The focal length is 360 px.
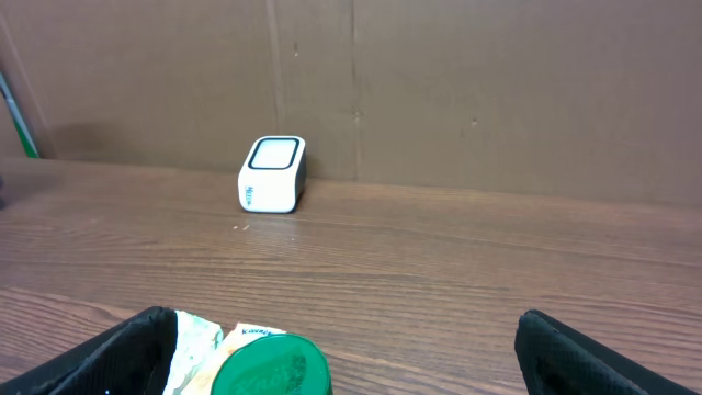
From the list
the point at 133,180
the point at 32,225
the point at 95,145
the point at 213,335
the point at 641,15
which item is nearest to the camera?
the point at 213,335

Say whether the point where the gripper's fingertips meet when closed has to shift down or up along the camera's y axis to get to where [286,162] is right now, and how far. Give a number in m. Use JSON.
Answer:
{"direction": "up", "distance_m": 0.086}

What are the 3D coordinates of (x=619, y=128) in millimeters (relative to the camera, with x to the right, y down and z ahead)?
(391, -97, 508)

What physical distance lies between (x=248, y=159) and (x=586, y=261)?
1.585 ft

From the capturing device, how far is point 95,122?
0.785m

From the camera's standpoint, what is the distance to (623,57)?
0.473 m

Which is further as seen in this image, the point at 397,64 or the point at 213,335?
the point at 397,64

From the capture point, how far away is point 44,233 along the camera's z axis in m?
0.520

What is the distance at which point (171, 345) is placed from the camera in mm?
94

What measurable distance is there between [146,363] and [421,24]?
55.1 cm

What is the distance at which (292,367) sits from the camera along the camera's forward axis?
201 mm

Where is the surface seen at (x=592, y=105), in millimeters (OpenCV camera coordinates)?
(351, -129, 505)

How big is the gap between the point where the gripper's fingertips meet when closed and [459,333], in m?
0.269

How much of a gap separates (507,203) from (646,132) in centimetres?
21.0

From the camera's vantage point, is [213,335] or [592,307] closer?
[213,335]

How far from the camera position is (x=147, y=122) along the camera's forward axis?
0.744 meters

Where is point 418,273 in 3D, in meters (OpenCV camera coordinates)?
(0.081, 0.089, 0.406)

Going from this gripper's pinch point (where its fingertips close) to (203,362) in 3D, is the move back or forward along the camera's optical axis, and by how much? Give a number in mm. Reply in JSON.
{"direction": "forward", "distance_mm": 180}

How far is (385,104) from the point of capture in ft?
1.928

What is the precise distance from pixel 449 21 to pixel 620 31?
22.0cm

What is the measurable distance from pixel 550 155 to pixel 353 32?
0.360m

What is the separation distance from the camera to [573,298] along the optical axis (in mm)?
361

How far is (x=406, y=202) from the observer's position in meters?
0.570

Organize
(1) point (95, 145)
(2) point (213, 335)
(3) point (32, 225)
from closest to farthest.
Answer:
(2) point (213, 335) → (3) point (32, 225) → (1) point (95, 145)

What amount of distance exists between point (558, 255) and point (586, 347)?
419 mm

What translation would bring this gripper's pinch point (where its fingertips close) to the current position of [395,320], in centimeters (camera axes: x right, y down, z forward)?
(4.6, 8.6, 24.8)

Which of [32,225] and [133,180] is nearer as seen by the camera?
[32,225]
